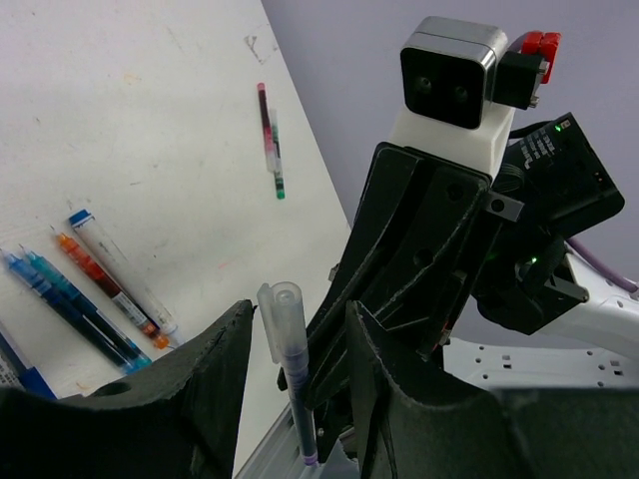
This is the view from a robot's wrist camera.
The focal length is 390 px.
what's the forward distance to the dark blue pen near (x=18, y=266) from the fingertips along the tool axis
7.0 cm.
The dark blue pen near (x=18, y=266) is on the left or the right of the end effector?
Left.
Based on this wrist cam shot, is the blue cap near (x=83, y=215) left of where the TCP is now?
Yes.
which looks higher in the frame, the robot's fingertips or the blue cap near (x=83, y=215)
The blue cap near (x=83, y=215).
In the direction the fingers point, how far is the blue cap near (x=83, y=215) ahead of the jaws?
12.0 cm.
